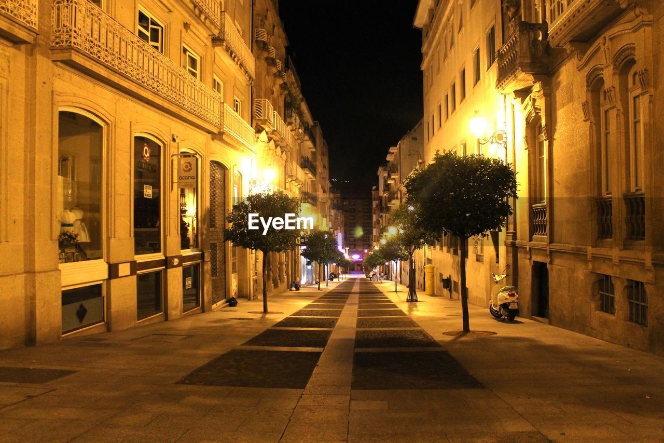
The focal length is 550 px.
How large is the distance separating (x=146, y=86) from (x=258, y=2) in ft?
56.4

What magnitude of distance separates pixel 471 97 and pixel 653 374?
1701 centimetres

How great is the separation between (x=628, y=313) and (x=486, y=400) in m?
5.19

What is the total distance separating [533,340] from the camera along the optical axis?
433 inches

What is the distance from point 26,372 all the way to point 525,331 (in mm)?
9970

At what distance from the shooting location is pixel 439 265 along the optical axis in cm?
3139

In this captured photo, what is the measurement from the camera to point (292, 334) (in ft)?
41.0

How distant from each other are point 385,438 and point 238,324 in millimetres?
9508

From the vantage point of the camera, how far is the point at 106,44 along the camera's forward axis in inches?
467

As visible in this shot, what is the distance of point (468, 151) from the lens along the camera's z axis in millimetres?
24156

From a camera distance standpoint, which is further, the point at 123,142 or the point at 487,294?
the point at 487,294

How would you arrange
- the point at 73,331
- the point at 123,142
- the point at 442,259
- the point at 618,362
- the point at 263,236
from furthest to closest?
the point at 442,259 > the point at 263,236 > the point at 123,142 > the point at 73,331 > the point at 618,362

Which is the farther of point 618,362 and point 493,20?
point 493,20

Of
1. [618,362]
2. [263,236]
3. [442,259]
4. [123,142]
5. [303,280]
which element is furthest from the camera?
[303,280]

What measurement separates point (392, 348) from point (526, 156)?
816 centimetres

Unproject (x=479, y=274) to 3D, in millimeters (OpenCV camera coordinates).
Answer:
(5779, 2092, 21344)

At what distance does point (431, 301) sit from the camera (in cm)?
2433

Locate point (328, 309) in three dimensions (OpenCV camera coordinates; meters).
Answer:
(-0.14, 3.11, 19.25)

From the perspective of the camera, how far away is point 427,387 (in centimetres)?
727

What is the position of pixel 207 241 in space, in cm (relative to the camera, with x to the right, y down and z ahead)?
(-420, 67, 1842)

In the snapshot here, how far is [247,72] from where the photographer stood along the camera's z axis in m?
24.7

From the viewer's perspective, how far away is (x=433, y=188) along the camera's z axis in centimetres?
1255

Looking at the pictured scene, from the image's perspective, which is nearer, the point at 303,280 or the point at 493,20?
the point at 493,20
